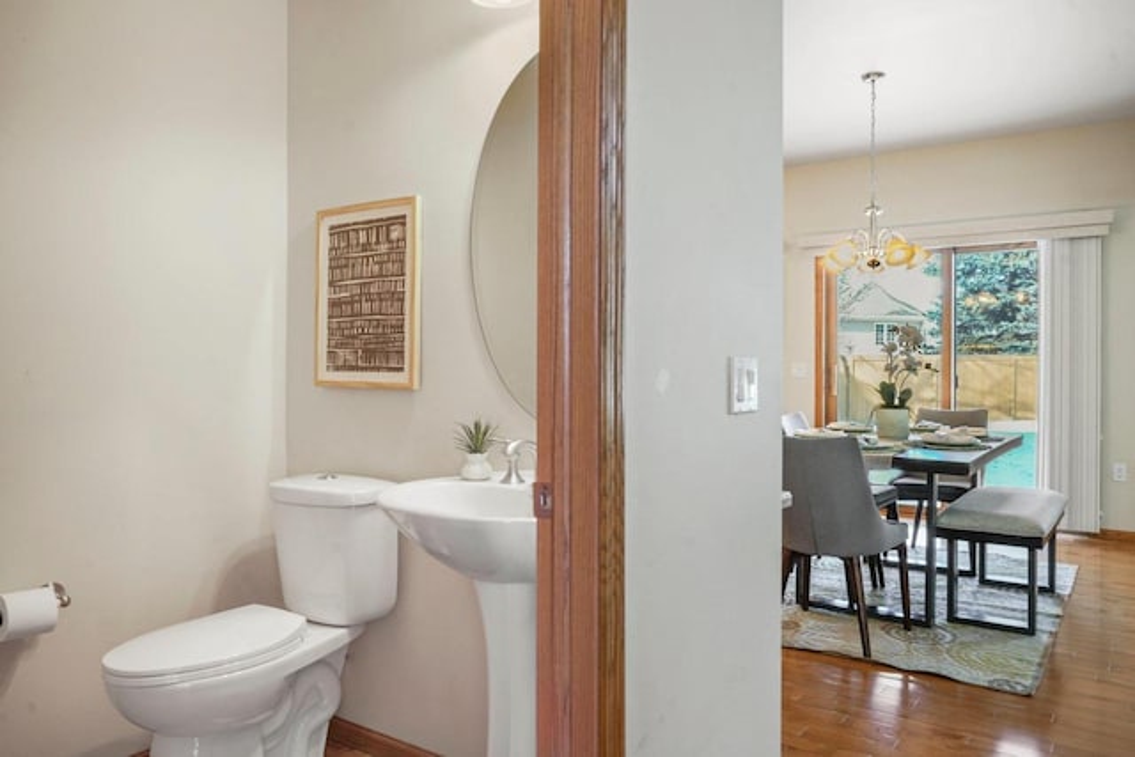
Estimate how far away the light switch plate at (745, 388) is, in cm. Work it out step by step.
Opposite edges: (744, 356), (744, 413)
Real span ≈ 11.0 cm
Span in pixels = 413 − 356 = 57 px
Focal length ≈ 780 px
Depth = focal length × real span ÷ span in pixels = 780 × 11.0 ÷ 57 = 150.5 cm
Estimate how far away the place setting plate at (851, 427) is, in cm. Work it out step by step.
Opposite edges: (827, 423), (873, 430)
Real span ≈ 24.0 cm
Span in pixels = √((873 − 827)² + (430 − 423)²) = 47 px
Depth = focal length × real span ÷ span in pixels = 780 × 24.0 ÷ 47 = 398.3 cm
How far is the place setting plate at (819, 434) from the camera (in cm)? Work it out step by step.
Opposite edges: (790, 436), (848, 435)
Real span ≈ 28.6 cm
Span in pixels = √((848 − 790)² + (436 − 435)²) = 58 px
Depth = focal length × real span ÷ span in pixels = 780 × 28.6 ÷ 58 = 384.6 cm
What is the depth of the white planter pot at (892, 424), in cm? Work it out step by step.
Opposite edges: (874, 423), (910, 423)
Real span ≈ 17.7 cm
Span in pixels = 910 − 874 = 36 px
Depth = focal length × real span ÷ span in pixels = 780 × 17.7 ÷ 36 = 383.5 cm
